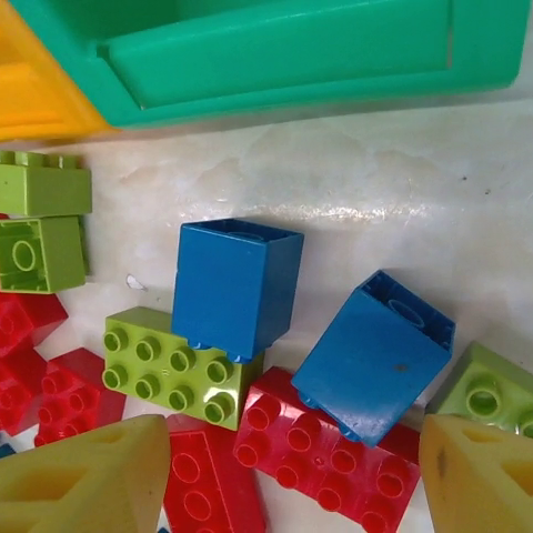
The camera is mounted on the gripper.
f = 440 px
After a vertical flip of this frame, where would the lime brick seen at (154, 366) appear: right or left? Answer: left
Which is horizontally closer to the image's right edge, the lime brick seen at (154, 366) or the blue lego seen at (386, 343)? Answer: the blue lego
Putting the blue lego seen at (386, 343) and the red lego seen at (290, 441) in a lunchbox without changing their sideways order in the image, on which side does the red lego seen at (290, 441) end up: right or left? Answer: left
